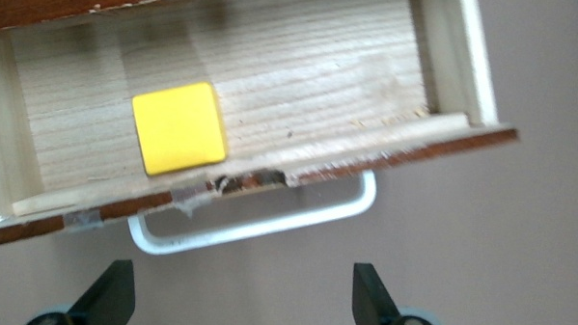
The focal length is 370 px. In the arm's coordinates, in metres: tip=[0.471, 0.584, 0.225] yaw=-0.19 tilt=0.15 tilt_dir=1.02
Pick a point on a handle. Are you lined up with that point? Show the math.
Handle: pixel (250, 228)
Spot straight below the gripper: (247, 229)
Gap right in the picture ≈ 0.002 m
Gap up in the picture ≈ 0.001 m
Picture right, in the arm's axes = (cos(yaw), sin(yaw)) = (cos(-0.19), sin(-0.19)) = (0.982, -0.189)
Picture up, in the arm's axes = (-sin(yaw), cos(yaw)) = (0.189, 0.982)
Move = gap right × picture right + gap up × picture up = 0.002 × (0.982, -0.189) + 0.001 × (0.189, 0.982) = (0.002, 0.001) m
Goal = tip + move = (0.471, 0.584) + (0.002, 0.001) = (0.473, 0.585) m
Distance to move = √(0.002² + 0.001²) = 0.002 m
Lined up (within 0.02 m)? 0.002 < 0.02, so yes
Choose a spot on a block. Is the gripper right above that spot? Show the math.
Block: pixel (179, 128)
Spot straight below the gripper: (247, 229)
Gap right in the picture ≈ -0.040 m
Gap up in the picture ≈ 0.067 m
Picture right, in the arm's axes = (cos(yaw), sin(yaw)) = (cos(-0.19), sin(-0.19)) = (0.982, -0.189)
Picture up, in the arm's axes = (-sin(yaw), cos(yaw)) = (0.189, 0.982)
Move = gap right × picture right + gap up × picture up = -0.040 × (0.982, -0.189) + 0.067 × (0.189, 0.982) = (-0.027, 0.073) m
Goal = tip + move = (0.471, 0.584) + (-0.027, 0.073) = (0.444, 0.657) m
Distance to move = √((-0.027)² + 0.073²) = 0.078 m
Lined up (within 0.02 m)? 0.078 ≥ 0.02, so no
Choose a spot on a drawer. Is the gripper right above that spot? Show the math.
Drawer: pixel (299, 67)
Spot straight below the gripper: (247, 229)
Gap right in the picture ≈ 0.040 m
Gap up in the picture ≈ 0.114 m
Picture right, in the arm's axes = (cos(yaw), sin(yaw)) = (cos(-0.19), sin(-0.19)) = (0.982, -0.189)
Picture up, in the arm's axes = (-sin(yaw), cos(yaw)) = (0.189, 0.982)
Move = gap right × picture right + gap up × picture up = 0.040 × (0.982, -0.189) + 0.114 × (0.189, 0.982) = (0.061, 0.104) m
Goal = tip + move = (0.471, 0.584) + (0.061, 0.104) = (0.532, 0.688) m
Distance to move = √(0.061² + 0.104²) = 0.121 m
Lined up (within 0.02 m)? 0.121 ≥ 0.02, so no
